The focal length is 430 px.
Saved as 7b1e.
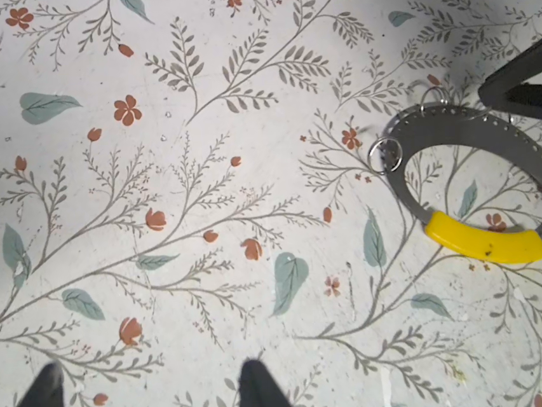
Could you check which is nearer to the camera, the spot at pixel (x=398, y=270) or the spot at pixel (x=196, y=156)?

spot at pixel (x=196, y=156)

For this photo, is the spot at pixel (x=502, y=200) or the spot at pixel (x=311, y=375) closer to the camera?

spot at pixel (x=311, y=375)

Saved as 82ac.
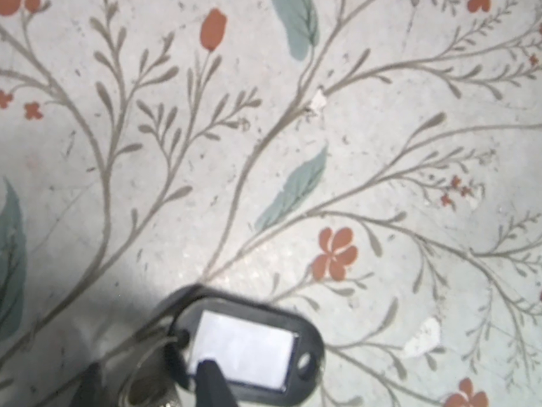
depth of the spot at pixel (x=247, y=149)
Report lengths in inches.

4.4

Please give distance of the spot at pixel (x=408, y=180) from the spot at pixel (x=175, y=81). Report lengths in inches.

3.1

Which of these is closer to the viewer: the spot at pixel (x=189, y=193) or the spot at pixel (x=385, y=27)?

spot at pixel (x=189, y=193)

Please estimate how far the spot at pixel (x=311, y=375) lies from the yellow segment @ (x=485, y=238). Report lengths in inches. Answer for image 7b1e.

5.5

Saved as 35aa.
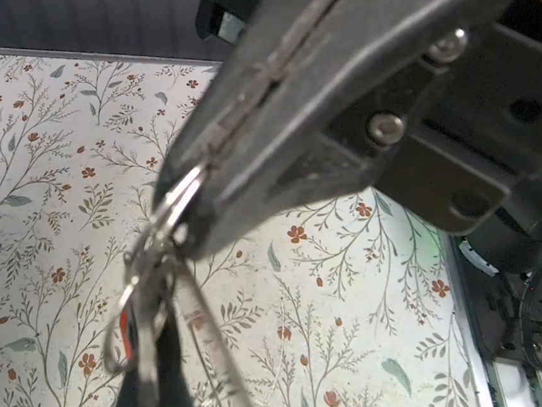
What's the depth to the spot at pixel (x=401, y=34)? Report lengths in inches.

2.9

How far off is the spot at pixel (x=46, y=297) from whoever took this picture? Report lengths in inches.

15.7

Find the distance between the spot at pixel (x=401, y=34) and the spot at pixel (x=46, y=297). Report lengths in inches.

16.6

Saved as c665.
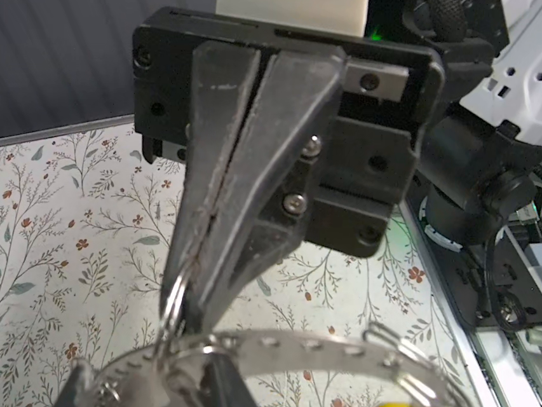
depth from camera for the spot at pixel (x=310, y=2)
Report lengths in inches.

5.7

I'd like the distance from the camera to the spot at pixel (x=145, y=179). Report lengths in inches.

23.0

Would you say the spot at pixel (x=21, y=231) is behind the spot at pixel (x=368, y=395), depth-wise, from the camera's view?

Yes.

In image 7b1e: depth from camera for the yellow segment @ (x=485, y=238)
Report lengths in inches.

12.3

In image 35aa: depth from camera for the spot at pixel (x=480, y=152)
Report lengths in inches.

4.9

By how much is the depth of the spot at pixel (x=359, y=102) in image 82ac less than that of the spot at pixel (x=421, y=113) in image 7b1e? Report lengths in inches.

7.6

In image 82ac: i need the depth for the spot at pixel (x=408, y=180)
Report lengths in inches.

5.6

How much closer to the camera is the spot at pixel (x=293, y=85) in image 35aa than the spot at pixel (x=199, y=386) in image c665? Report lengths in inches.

1.3

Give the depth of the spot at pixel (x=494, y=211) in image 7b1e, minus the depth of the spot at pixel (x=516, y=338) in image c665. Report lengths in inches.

-5.1

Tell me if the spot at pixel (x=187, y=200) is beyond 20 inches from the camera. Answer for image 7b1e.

No.

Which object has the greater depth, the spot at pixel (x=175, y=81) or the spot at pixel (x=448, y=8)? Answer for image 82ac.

spot at pixel (x=448, y=8)

